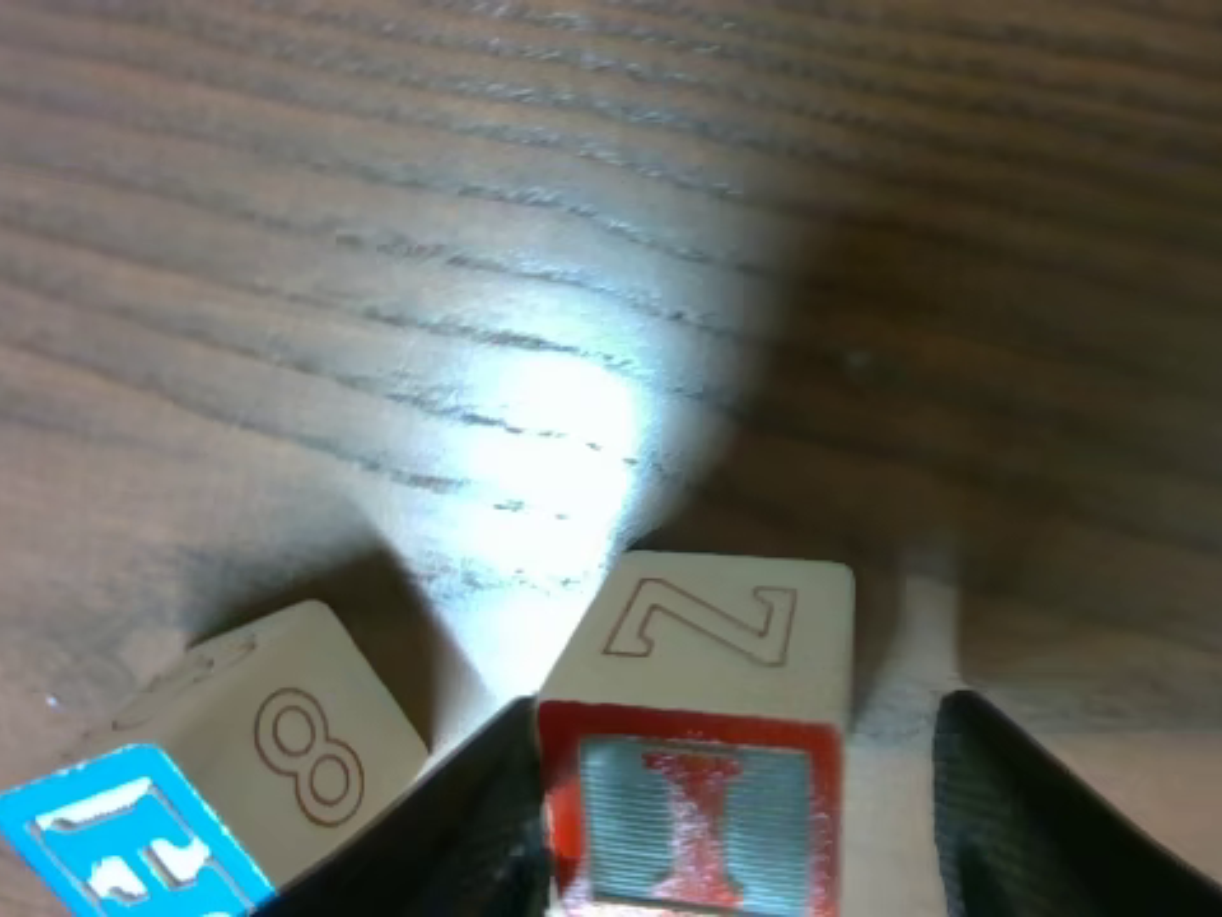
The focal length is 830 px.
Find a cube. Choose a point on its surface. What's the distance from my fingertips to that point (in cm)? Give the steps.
Where the fingertips would meet: at (734, 758), depth ~ 9.5 cm
Cube: at (696, 696), depth ~ 7.9 cm
Ahead = object depth - fingertip depth = 7.9 - 9.5 = -1.6 cm
Right of the fingertips ~ -0.4 cm
Down from the fingertips ~ -1.2 cm
Total distance = sqrt(ahead**2 + right**2 + down**2) = sqrt((-1.6)**2 + (-0.4)**2 + (-1.2)**2) = 2.0 cm
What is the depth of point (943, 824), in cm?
8.6
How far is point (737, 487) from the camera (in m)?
0.101
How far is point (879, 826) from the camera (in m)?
0.117
